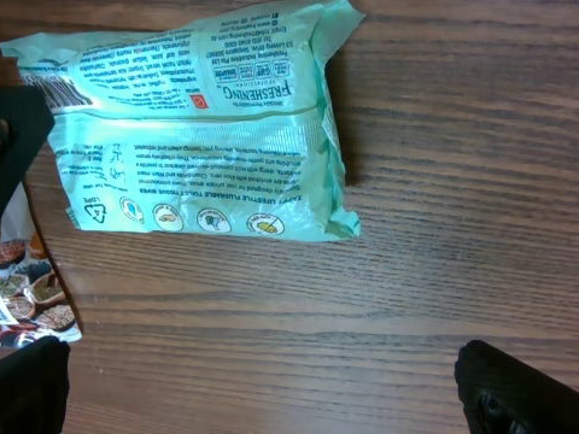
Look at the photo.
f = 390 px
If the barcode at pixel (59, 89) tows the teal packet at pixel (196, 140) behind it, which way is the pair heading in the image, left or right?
Left.
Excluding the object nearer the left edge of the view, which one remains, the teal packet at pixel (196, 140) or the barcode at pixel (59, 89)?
The teal packet.
